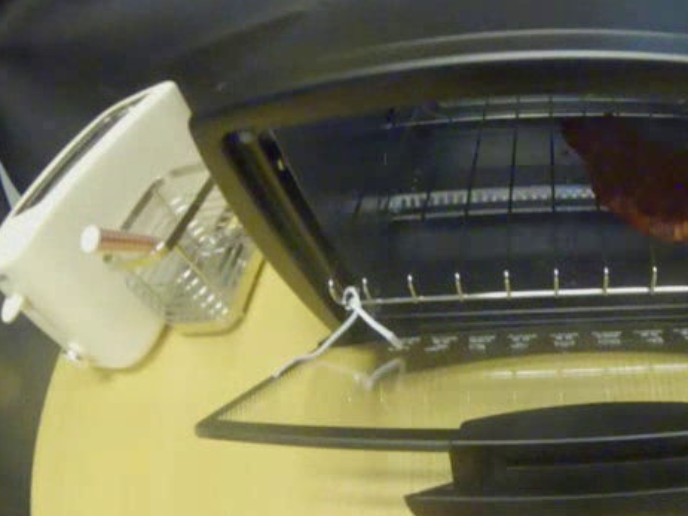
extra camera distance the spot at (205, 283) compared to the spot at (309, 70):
18.1 cm
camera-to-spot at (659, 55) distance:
11.1 cm
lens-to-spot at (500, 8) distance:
16.0 cm
